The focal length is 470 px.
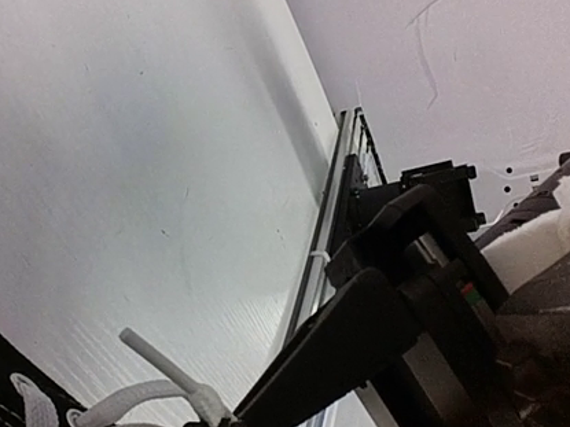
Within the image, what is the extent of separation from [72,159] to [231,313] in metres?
0.144

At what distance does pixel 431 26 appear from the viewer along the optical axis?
567mm

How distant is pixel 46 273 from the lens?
164 mm

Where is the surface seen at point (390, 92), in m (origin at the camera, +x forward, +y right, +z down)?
(0.633, 0.151, -0.167)

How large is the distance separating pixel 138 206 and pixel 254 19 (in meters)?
0.280

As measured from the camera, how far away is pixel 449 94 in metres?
0.621

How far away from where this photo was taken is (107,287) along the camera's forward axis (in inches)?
7.63

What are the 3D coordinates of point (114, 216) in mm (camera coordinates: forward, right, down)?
(206, -79, 2)

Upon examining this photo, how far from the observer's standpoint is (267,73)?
0.422 meters

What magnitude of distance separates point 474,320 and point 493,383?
16 millimetres

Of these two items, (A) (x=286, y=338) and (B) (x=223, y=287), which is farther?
(A) (x=286, y=338)

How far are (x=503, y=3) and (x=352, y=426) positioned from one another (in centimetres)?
53.6

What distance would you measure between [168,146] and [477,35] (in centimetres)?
49.0

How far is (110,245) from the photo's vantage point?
200mm

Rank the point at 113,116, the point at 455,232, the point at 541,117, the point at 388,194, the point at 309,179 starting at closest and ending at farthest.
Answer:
the point at 455,232 → the point at 113,116 → the point at 309,179 → the point at 388,194 → the point at 541,117

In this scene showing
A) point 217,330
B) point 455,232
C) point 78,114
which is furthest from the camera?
point 217,330

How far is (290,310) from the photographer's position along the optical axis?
0.368m

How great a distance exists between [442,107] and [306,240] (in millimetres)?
340

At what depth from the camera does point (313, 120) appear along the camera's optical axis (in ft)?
1.726

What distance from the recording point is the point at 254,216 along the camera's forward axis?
0.343 m

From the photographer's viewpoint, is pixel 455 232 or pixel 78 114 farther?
pixel 78 114

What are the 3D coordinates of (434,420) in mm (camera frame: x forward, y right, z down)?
(114, 41, 55)

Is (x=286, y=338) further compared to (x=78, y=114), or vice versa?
(x=286, y=338)
